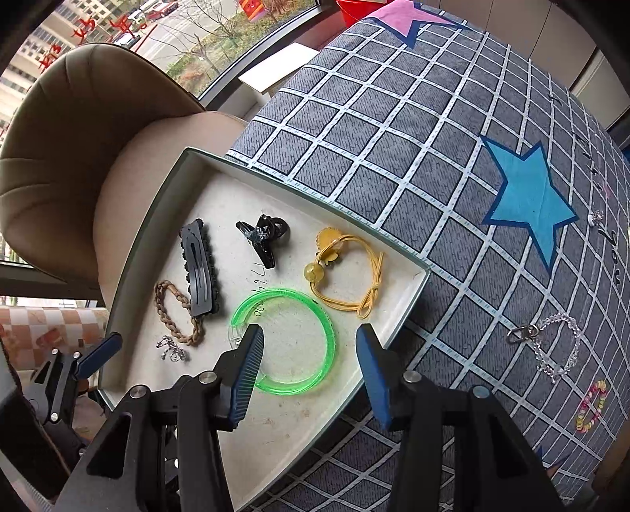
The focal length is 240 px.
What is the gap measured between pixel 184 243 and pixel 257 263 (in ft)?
0.236

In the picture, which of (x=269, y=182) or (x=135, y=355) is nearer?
(x=269, y=182)

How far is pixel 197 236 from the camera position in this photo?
0.187m

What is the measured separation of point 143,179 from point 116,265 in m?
0.186

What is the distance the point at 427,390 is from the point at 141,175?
0.567 metres

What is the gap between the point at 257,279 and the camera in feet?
0.585

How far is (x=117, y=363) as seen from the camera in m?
0.190

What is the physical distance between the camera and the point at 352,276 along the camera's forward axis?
166 mm

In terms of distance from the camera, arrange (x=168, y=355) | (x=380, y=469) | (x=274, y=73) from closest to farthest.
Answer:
(x=380, y=469) < (x=168, y=355) < (x=274, y=73)

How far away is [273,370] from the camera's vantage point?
167mm

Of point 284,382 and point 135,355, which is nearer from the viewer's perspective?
point 284,382

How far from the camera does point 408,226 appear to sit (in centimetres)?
16.8

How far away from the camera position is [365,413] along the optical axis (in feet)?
0.501

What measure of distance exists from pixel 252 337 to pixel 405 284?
108 mm

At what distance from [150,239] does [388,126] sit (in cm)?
23.3

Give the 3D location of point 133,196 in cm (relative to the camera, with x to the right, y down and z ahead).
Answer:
(-37.7, -13.1, 39.6)

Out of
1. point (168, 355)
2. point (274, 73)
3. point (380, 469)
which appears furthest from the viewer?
point (274, 73)

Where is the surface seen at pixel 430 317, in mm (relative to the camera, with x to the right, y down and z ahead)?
(82, 43, 155)

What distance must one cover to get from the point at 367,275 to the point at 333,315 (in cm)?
3.6

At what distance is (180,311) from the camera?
0.189 meters

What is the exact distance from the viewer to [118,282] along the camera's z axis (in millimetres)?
171

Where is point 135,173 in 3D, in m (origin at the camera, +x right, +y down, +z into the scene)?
(-0.390, -0.187, 0.407)

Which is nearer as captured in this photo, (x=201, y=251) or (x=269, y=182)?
(x=269, y=182)
